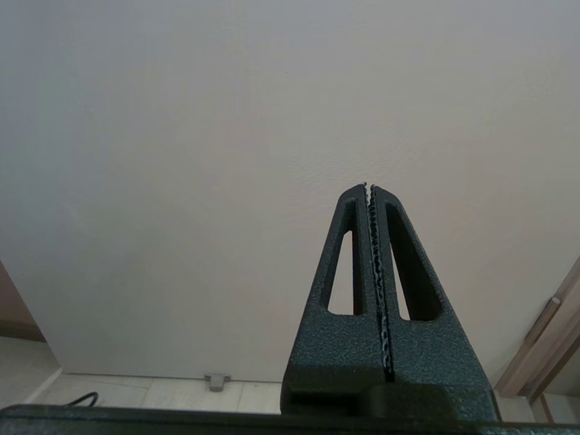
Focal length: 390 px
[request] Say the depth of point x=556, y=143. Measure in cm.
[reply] approx. 43.7 cm
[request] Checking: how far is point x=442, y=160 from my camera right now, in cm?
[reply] approx. 47.0 cm
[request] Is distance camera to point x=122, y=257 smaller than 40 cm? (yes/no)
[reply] no
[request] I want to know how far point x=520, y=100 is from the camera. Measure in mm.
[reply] approx. 413 mm
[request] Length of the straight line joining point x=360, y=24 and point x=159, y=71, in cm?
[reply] approx. 22.8 cm
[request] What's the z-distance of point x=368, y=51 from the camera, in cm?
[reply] approx. 40.5 cm
